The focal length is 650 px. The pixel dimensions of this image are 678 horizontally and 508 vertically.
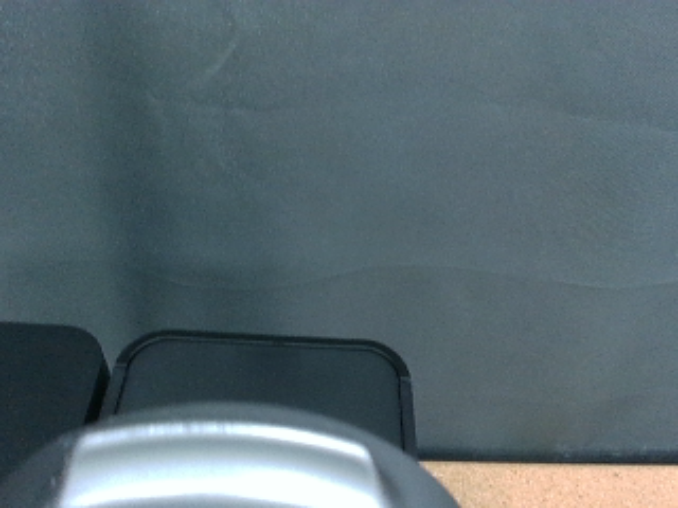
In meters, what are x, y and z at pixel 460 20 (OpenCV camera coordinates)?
(0.061, -0.128, 0.357)

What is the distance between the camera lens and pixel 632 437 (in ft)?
1.97

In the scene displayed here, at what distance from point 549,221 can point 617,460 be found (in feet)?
0.95

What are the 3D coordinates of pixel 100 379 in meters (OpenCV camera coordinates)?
(-0.098, 0.050, 0.258)

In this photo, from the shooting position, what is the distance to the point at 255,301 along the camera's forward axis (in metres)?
0.45

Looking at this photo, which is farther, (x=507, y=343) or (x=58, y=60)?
(x=507, y=343)

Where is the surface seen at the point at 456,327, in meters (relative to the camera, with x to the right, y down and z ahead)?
(0.083, 0.057, 0.501)

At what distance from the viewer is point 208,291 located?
0.44m

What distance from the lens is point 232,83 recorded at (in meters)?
0.35

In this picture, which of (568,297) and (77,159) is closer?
(77,159)

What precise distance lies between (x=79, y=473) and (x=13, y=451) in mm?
147

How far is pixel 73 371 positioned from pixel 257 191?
171mm

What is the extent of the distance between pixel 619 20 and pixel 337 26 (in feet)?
0.52

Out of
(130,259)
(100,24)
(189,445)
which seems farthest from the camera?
(130,259)

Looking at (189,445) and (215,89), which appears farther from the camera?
(215,89)

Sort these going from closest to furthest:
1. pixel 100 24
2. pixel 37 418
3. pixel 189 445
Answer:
pixel 189 445
pixel 37 418
pixel 100 24

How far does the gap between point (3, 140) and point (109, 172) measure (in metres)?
0.06

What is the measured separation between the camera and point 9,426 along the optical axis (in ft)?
0.78

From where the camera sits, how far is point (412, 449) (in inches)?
9.77

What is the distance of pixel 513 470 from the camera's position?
57.9 cm

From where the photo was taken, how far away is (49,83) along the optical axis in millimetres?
359

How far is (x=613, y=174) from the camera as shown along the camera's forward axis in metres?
0.42

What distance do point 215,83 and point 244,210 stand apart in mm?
83
